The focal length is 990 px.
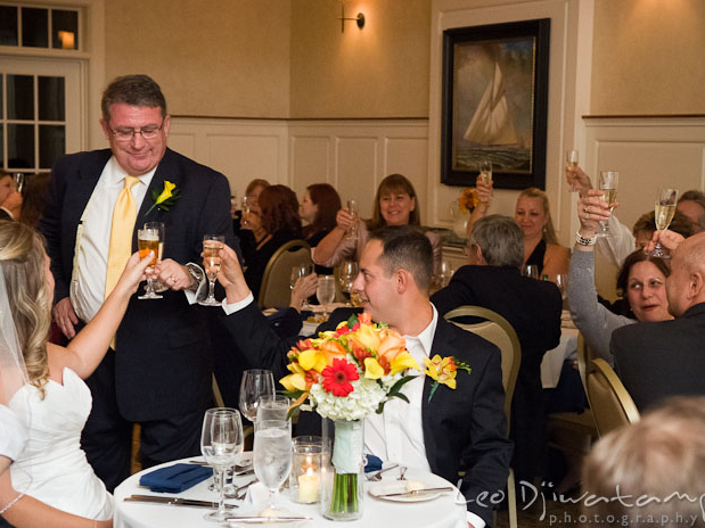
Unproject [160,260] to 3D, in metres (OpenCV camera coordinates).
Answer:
(-0.60, -0.01, 3.06)

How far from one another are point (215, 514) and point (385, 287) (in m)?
1.09

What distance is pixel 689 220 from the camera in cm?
513

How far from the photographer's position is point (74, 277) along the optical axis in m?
3.38

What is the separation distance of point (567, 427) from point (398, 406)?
2.17m

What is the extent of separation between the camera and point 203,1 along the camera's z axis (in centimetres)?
1037

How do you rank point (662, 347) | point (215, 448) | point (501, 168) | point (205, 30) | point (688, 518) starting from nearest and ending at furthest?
point (688, 518) < point (215, 448) < point (662, 347) < point (501, 168) < point (205, 30)

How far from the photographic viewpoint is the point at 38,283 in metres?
2.50

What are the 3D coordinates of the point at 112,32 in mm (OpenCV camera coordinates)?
(-2412, -2326, 9883)

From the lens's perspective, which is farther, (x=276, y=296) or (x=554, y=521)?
(x=276, y=296)

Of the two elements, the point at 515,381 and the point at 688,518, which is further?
the point at 515,381

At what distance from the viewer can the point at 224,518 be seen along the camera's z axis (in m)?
2.26

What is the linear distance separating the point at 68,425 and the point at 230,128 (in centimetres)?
835

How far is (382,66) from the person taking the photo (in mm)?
9562

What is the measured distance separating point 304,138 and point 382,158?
4.93 feet

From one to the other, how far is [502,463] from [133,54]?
26.6 ft

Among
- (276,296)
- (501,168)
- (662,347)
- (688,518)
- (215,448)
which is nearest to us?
(688,518)

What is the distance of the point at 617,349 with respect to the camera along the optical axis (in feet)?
10.1

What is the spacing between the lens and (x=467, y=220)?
7.88 meters

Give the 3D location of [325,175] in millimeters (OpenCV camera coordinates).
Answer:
(-291, -940, 10500)

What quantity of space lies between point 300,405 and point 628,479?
4.72 feet

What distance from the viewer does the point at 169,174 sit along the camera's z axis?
336 cm

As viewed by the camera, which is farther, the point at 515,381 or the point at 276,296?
the point at 276,296
